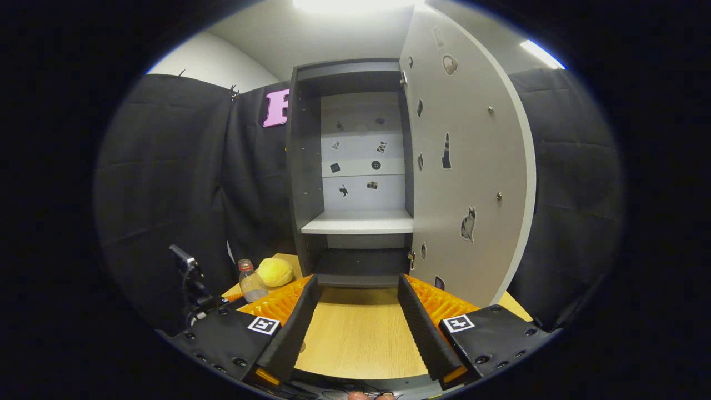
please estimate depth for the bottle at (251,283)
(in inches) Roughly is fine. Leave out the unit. 14
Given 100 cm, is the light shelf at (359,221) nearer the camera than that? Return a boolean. true
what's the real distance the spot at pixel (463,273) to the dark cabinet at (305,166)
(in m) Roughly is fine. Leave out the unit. 0.53
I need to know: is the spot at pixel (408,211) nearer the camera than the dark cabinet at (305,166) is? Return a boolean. false
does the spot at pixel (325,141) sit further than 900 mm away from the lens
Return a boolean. false
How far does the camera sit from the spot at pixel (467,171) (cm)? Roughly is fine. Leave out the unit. 18
